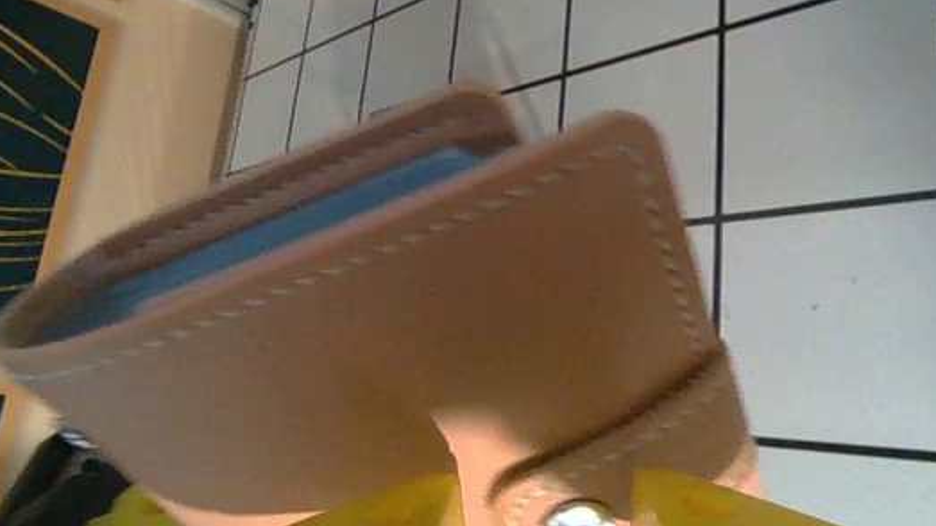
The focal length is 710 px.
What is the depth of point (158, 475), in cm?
9.0
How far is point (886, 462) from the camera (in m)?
0.265
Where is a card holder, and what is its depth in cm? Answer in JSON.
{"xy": [500, 326], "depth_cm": 8.2}
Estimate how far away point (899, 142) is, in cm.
28.9
